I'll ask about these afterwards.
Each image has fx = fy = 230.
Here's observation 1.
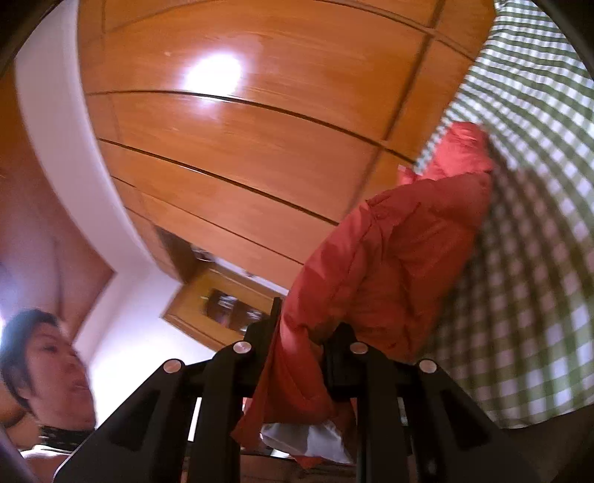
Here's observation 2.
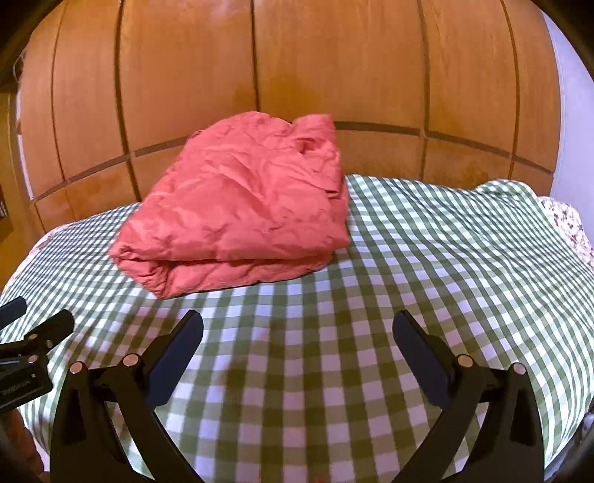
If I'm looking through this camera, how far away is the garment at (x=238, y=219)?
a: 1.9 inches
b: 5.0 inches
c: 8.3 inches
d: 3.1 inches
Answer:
c
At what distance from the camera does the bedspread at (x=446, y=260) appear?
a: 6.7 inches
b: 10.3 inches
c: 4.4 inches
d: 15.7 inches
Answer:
b
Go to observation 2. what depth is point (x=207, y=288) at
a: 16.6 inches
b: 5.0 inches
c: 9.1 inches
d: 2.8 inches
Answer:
c
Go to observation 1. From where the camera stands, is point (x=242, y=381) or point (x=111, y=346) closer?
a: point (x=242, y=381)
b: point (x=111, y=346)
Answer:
a
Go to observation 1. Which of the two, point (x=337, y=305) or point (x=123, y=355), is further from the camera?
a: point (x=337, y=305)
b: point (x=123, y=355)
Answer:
b
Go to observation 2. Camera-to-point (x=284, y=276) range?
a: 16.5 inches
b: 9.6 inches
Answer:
b
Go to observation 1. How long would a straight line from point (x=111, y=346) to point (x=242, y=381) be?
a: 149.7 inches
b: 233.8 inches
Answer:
a
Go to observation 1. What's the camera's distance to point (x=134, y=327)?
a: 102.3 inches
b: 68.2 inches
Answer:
a
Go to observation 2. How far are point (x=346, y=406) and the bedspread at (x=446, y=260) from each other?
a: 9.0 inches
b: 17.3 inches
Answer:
a
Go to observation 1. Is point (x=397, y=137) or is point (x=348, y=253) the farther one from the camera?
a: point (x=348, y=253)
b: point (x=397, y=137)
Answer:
b
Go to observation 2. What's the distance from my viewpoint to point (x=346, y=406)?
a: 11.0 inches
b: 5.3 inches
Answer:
b
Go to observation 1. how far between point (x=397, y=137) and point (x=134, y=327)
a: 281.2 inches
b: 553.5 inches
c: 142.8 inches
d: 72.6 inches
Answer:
c
